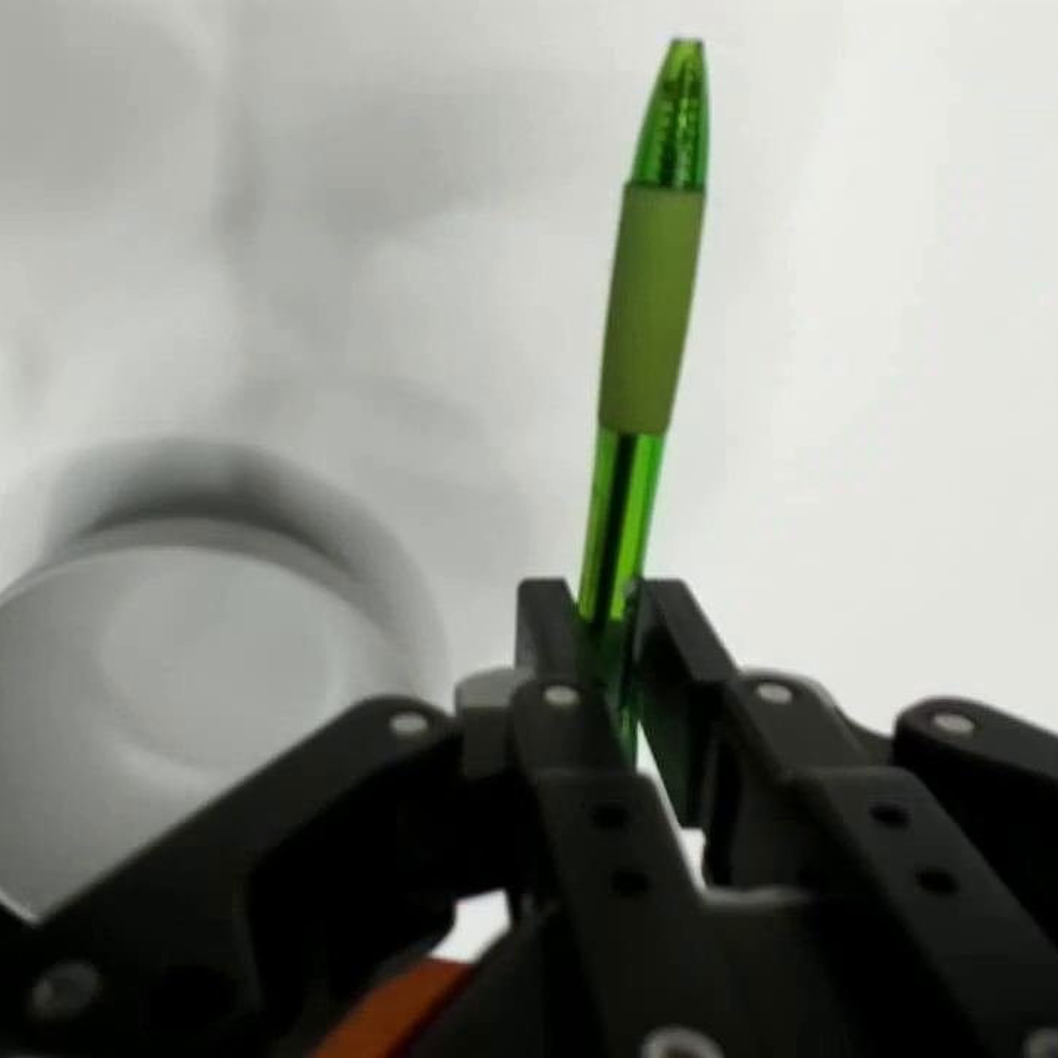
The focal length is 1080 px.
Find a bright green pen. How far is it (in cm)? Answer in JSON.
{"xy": [661, 215], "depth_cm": 14.4}
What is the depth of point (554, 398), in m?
0.372
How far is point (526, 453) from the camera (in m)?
0.382
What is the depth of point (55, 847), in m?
0.371
